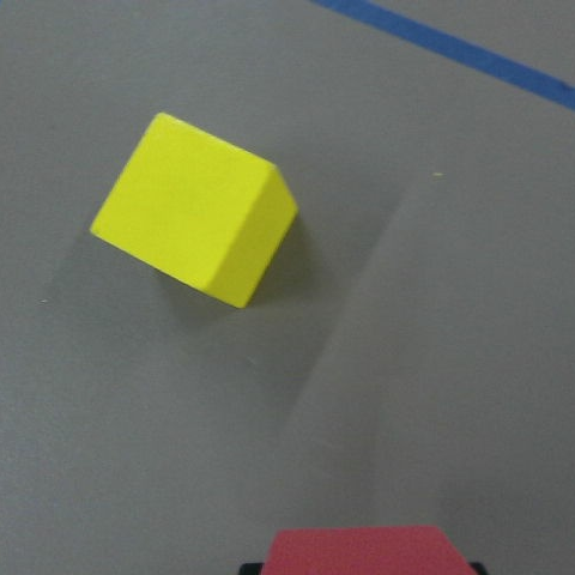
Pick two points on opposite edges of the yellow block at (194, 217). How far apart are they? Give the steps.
Physical size ≈ 4.9 cm
Edges: (165, 273), (233, 146)
Size in the image = √((233 - 165)² + (273 - 146)²) = 144 px
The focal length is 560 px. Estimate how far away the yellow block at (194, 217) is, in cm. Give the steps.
Distance from the camera = focal length × physical size / size in the image = 560 × 4.9 / 144 = 19.1 cm
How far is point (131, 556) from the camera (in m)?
0.23
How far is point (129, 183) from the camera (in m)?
0.20
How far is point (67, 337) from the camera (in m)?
0.24
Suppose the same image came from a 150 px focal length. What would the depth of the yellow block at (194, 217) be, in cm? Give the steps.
Distance from the camera = focal length × physical size / size in the image = 150 × 4.9 / 144 = 5.1 cm
